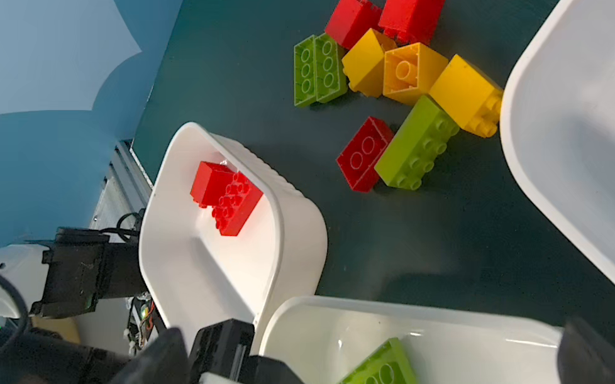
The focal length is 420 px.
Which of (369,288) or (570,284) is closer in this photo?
(570,284)

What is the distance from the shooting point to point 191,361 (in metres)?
0.24

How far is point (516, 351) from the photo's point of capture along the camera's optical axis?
0.821ft

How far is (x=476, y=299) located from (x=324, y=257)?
140 mm

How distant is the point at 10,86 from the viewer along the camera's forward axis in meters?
0.72

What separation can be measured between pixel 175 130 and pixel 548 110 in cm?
55.9

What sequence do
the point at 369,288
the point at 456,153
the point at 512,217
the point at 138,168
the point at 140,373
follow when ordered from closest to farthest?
the point at 140,373
the point at 512,217
the point at 456,153
the point at 369,288
the point at 138,168

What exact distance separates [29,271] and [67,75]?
1.247 ft

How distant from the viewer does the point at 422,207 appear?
0.31 metres

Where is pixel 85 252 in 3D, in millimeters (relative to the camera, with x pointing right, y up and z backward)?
(-244, -56, -535)

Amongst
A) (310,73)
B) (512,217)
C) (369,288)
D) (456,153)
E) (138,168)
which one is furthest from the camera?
(138,168)

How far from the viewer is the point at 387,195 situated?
336 millimetres

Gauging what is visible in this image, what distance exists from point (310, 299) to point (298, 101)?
0.19 m

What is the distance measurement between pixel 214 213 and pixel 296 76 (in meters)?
0.17

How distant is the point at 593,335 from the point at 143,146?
0.75 meters

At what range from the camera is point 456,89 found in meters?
0.26

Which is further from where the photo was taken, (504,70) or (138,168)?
(138,168)

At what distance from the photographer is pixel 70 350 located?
206mm

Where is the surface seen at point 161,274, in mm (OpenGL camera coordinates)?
(-152, -76, -504)

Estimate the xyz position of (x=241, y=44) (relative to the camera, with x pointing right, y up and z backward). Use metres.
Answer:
(-0.084, 0.182, -0.542)

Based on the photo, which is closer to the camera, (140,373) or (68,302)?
(140,373)

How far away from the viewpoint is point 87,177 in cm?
85.3

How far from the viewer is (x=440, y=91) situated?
268mm
